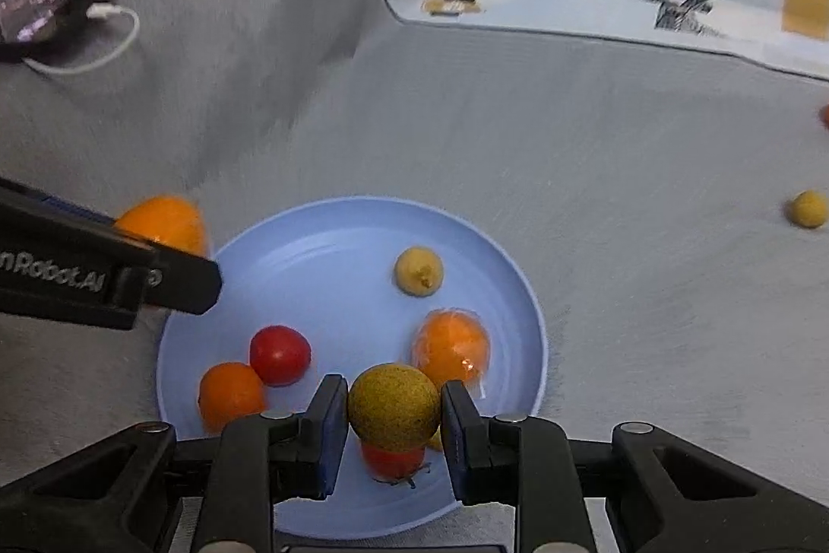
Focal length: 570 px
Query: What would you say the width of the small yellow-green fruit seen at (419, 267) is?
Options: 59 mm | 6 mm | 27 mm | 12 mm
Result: 27 mm
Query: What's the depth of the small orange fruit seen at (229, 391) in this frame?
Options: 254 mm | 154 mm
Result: 254 mm
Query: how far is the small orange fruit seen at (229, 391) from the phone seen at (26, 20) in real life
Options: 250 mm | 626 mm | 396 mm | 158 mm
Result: 250 mm
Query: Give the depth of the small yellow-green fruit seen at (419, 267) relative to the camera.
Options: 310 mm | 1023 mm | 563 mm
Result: 310 mm
